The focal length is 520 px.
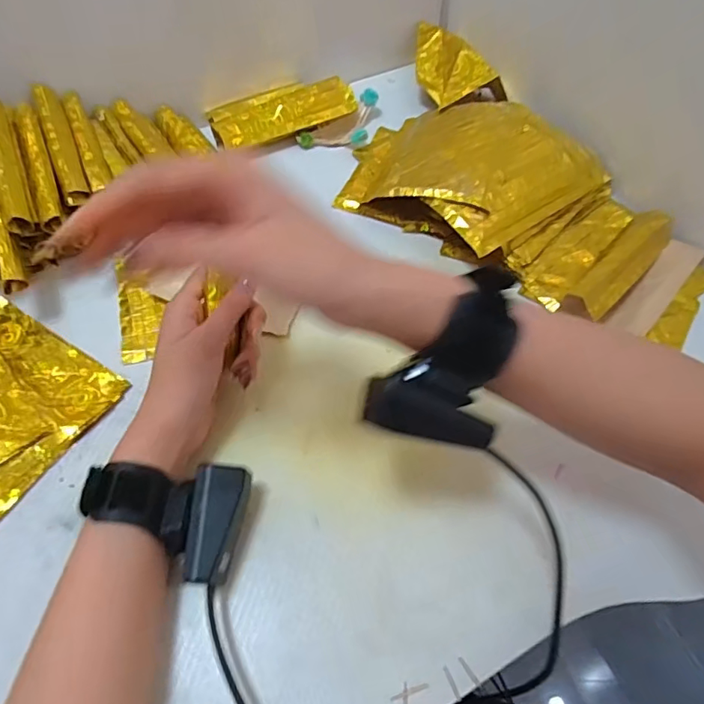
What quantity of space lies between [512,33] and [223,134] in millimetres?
334

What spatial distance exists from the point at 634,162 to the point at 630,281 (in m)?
0.145

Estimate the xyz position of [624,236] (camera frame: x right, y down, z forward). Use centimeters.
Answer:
(23.4, -9.9, 45.1)

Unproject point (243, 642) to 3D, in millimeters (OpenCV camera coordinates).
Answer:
(-65, 174, 314)

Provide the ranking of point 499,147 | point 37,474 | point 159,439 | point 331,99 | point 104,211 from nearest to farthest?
point 104,211, point 159,439, point 37,474, point 499,147, point 331,99

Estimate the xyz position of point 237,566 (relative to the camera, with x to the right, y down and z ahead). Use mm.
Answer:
(-74, 138, 336)

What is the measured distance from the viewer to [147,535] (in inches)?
11.81

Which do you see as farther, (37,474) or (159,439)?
(37,474)

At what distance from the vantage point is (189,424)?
1.118 ft

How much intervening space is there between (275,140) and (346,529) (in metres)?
0.400

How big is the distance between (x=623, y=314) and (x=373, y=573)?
289 mm

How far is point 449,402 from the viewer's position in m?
0.273

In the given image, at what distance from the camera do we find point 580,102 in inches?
20.85

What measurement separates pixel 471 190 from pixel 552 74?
0.677 feet

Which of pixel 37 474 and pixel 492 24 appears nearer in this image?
pixel 37 474

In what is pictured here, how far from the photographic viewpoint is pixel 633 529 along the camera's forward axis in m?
0.360

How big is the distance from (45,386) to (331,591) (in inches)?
10.06

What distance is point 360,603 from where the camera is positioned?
33.1cm

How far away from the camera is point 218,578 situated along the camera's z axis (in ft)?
1.018

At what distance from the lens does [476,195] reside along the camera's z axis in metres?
0.453

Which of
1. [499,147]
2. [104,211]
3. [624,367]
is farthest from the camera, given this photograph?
[499,147]

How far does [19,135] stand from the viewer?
431 millimetres

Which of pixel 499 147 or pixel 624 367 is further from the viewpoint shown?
pixel 499 147
